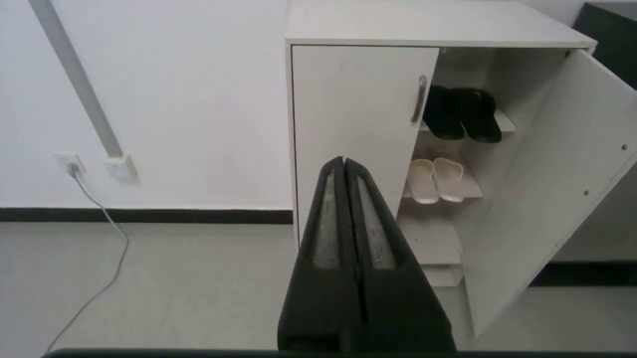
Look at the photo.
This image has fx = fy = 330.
Which sits further from the lens, the point at 106,185 or the point at 444,161?
(A) the point at 106,185
(B) the point at 444,161
-> A
At what distance from the camera does the point at 182,208 appear?
(A) 167.8 cm
(B) 106.7 cm
-> B
Pick the farther one: the point at 112,212 or the point at 598,43.
(A) the point at 112,212
(B) the point at 598,43
-> A
How far is the point at 515,307 from where the picture was taken?
(A) 60.4 cm
(B) 139.9 cm
(C) 92.0 cm
-> C
How much distance separates the camera from the point at 247,90?
(A) 21.8 cm
(B) 79.4 cm
(C) 41.6 cm
(D) 11.4 cm
-> B
How far would I have to move to get from the point at 515,307 to the point at 182,208 in a straight line?
(A) 51.5 cm
(B) 25.3 cm
(C) 12.4 cm
(D) 104.9 cm
-> D
